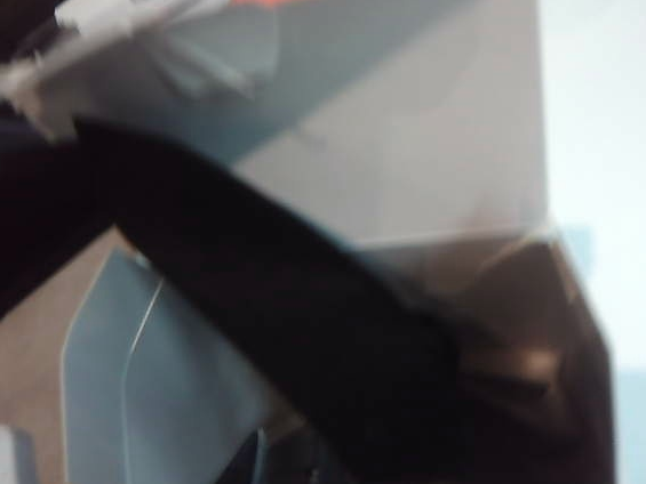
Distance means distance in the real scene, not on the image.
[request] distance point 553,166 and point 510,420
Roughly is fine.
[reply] 17 cm
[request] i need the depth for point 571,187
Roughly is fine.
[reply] 33 cm
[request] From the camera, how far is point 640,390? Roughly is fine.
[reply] 26 cm
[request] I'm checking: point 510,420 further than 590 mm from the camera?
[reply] no
